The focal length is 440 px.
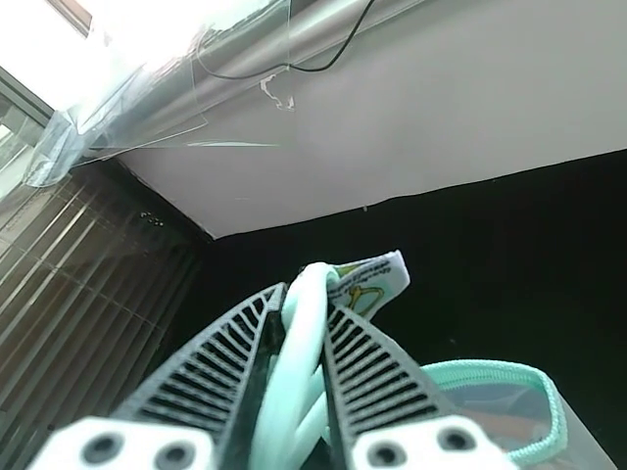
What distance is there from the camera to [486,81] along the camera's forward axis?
0.418 m

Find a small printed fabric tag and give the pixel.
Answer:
[372,275]

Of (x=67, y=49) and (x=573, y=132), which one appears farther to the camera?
(x=67, y=49)

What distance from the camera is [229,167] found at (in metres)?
0.633

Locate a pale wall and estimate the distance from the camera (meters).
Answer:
[470,117], 0.459 meters

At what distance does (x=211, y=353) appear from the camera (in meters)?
0.107

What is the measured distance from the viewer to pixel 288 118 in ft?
1.697

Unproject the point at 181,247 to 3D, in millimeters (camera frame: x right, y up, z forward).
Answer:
(-257, -22, 802)

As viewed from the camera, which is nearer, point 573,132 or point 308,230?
point 573,132

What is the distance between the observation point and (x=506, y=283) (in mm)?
443

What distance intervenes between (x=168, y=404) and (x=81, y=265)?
66.6 centimetres

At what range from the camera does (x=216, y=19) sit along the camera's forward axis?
1.510 feet

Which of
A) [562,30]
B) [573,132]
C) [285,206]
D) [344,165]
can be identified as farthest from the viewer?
[285,206]

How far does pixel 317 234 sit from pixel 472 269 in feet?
0.854

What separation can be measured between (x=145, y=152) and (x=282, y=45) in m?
0.346

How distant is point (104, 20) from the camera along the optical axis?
0.629 meters

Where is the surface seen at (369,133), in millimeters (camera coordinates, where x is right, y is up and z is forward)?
(53, 117, 510)

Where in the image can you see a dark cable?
(341, 52)

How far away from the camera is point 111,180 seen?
69.8 centimetres

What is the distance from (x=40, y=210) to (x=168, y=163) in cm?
18.9
